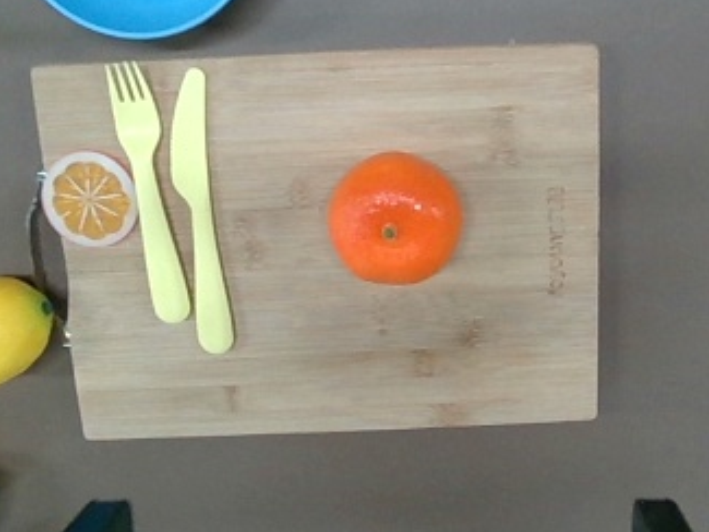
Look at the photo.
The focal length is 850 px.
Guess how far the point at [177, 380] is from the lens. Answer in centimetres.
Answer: Roughly 55.2 centimetres
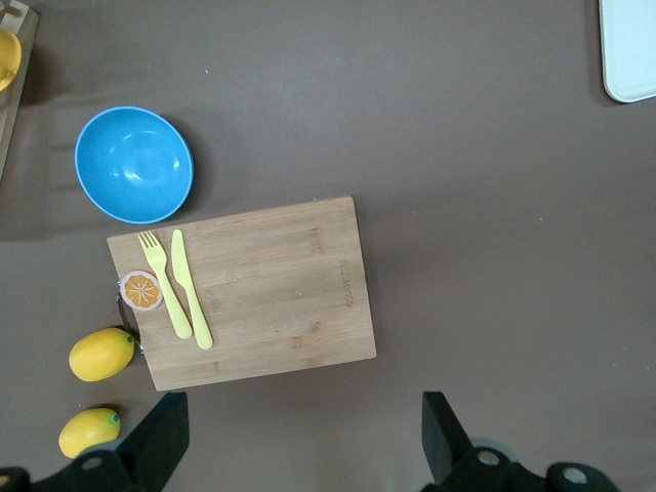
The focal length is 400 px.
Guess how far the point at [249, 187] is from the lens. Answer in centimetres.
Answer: Roughly 52.1 centimetres
